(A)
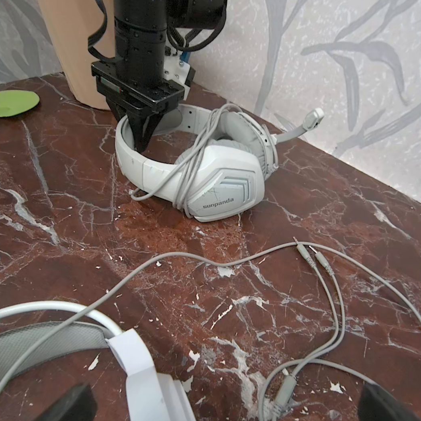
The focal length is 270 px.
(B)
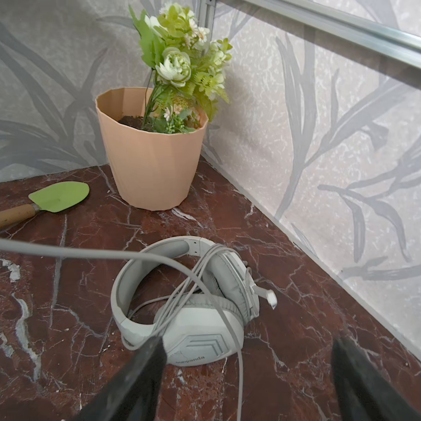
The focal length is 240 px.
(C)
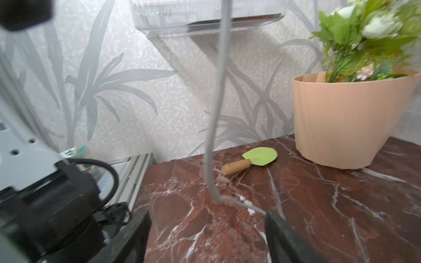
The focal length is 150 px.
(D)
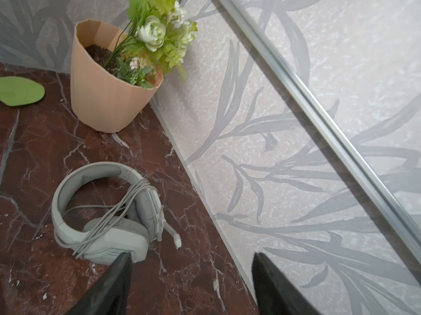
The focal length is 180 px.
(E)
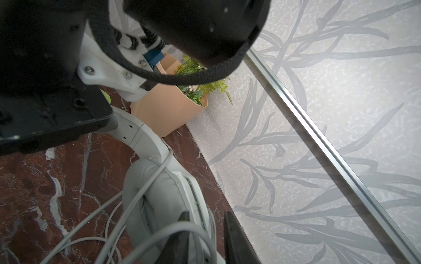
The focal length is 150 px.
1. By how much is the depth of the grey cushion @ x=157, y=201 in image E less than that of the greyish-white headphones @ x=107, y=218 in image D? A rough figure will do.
18 cm.
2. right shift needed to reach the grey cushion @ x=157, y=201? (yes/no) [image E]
No.
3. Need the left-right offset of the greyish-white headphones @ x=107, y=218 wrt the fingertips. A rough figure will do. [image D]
13 cm to the left.
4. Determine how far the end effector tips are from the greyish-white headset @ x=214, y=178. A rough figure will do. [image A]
24 cm.
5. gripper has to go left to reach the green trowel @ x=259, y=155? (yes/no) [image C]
No.
